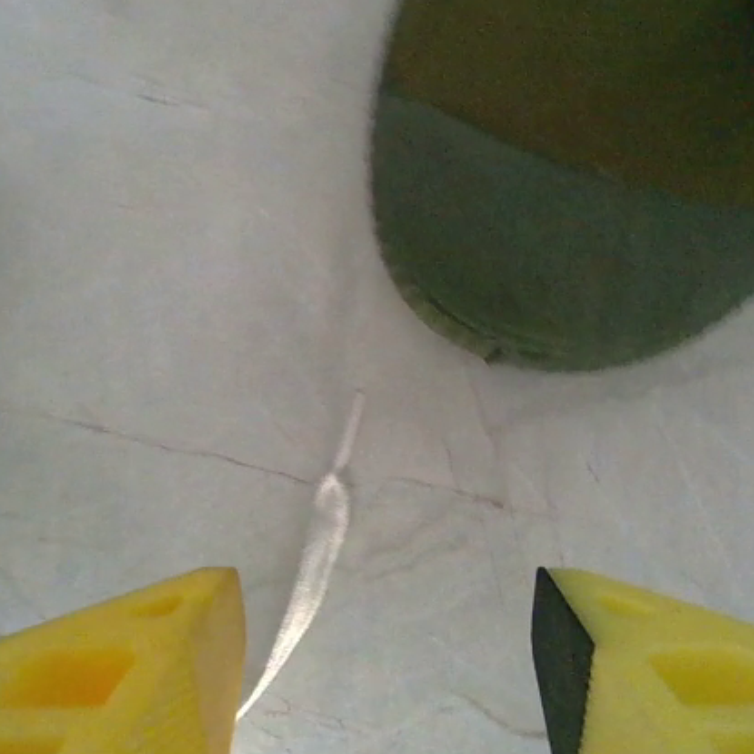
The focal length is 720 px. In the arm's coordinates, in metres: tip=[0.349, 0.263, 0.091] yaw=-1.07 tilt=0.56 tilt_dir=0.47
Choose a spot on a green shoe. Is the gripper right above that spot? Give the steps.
Green shoe: at (638, 89)
Spot straight below the gripper: (383, 517)
Error right in the image ~ 0.048 m
Error up in the image ~ 0.083 m
Image right, in the arm's axes = (cos(yaw), sin(yaw)) = (cos(-1.07), sin(-1.07)) = (0.480, -0.877)
Image up, in the arm's axes = (-sin(yaw), cos(yaw)) = (0.877, 0.480)
Move = error right * image right + error up * image up = 0.048 * (0.480, -0.877) + 0.083 * (0.877, 0.480) = (0.096, -0.002) m
Goal = tip + move = (0.349, 0.263) + (0.096, -0.002) = (0.445, 0.261) m
Distance to move = sqrt(0.096**2 + (-0.002)**2) = 0.096 m
Lined up (within 0.02 m)? 0.096 >= 0.02, so no
